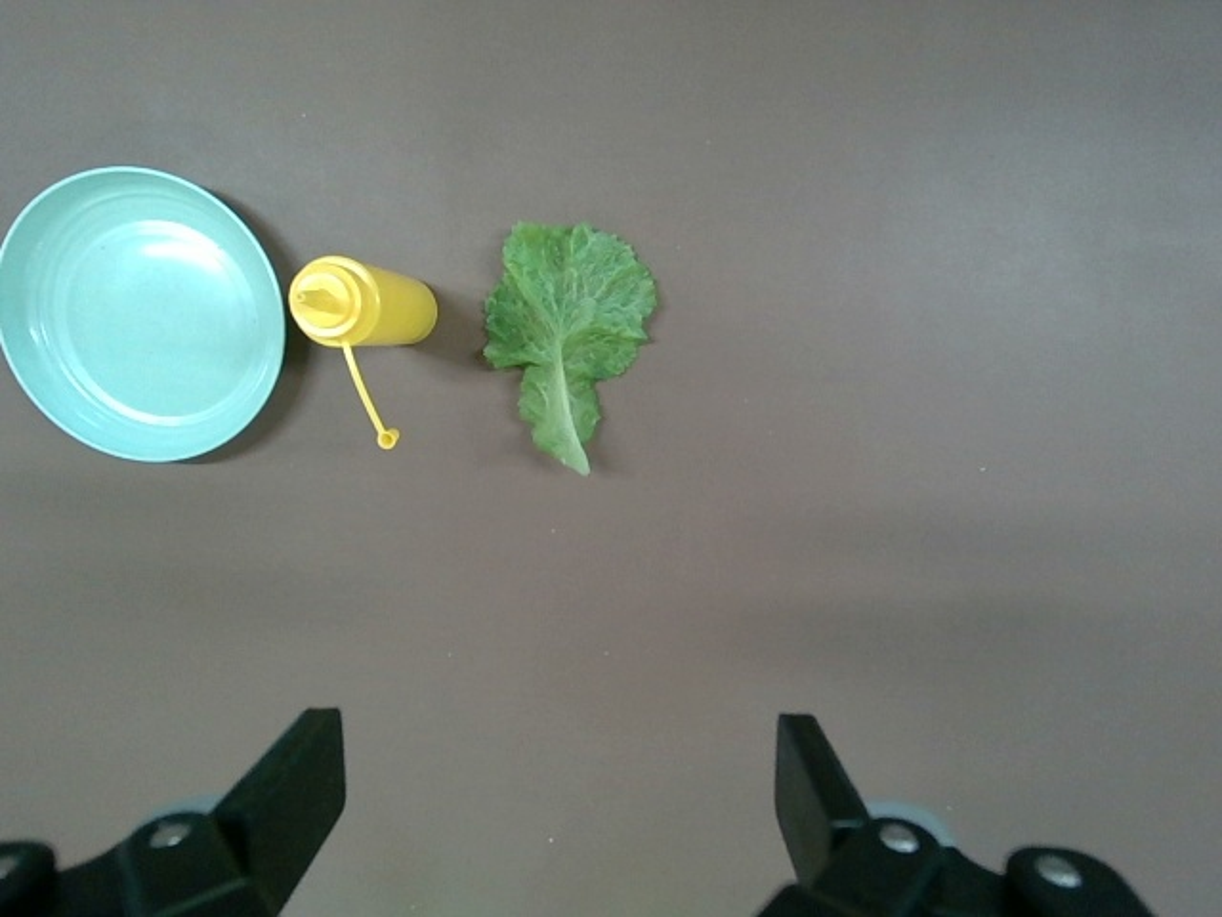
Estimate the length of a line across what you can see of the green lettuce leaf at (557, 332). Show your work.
Physical size ≈ 13.7 cm
Edges: (521, 413), (603, 232)
Apparent size = √((603 − 521)² + (413 − 232)²) = 199 px
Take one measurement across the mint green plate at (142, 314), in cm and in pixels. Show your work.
Physical size ≈ 19.9 cm
Edges: (142, 169), (142, 459)
Apparent size = 459 − 169 = 290 px
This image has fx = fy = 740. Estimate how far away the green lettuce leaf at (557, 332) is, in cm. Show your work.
Depth = focal length × physical size ÷ apparent size = 740 × 13.7 ÷ 199 = 50.9 cm
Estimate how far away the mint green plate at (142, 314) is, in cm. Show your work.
Depth = focal length × physical size ÷ apparent size = 740 × 19.9 ÷ 290 = 50.8 cm
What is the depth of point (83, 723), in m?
0.586
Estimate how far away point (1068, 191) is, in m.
0.509
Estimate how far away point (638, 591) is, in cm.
56.3
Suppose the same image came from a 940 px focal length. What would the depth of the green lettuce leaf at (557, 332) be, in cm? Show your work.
Depth = focal length × physical size ÷ apparent size = 940 × 13.7 ÷ 199 = 64.7 cm
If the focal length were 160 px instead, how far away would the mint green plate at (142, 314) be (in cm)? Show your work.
Depth = focal length × physical size ÷ apparent size = 160 × 19.9 ÷ 290 = 11.0 cm
